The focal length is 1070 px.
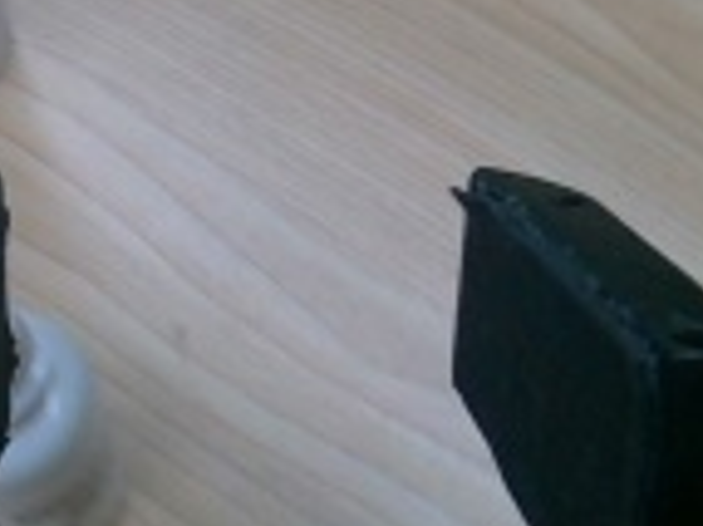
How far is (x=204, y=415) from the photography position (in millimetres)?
215

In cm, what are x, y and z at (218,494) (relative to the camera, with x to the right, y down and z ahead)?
(-2.6, 4.4, 20.8)

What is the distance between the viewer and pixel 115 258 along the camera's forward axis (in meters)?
0.231

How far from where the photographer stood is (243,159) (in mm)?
245

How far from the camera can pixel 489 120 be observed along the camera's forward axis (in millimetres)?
255

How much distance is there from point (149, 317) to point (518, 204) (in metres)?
0.141

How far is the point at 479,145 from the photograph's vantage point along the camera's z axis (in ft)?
0.827

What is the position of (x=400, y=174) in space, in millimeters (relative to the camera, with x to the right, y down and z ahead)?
(10, -20, 247)

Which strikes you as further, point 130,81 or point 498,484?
point 130,81

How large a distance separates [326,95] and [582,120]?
0.191ft

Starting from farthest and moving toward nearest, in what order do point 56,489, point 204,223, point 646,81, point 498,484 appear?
point 646,81 > point 204,223 > point 498,484 > point 56,489

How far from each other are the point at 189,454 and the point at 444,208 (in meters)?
0.079

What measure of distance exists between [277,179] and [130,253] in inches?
1.49

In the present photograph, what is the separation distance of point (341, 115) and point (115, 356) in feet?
0.259

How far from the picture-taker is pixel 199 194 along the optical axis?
0.240 meters

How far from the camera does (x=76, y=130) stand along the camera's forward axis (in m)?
0.246

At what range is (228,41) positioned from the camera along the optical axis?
262 millimetres

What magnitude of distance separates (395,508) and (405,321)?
0.039 m

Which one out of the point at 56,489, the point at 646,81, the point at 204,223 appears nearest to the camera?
the point at 56,489

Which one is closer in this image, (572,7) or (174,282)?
(174,282)

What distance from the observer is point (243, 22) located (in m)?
0.265

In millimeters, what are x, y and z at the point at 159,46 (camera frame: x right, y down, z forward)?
(-48, -54, 260)
